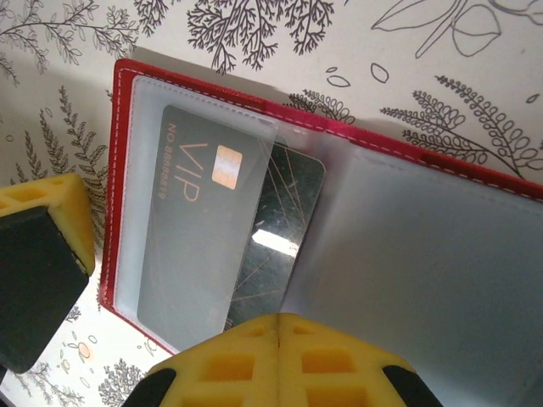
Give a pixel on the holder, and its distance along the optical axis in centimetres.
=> <116, 170>, 12.2 centimeters
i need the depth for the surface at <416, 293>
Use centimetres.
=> roughly 8.2 centimeters
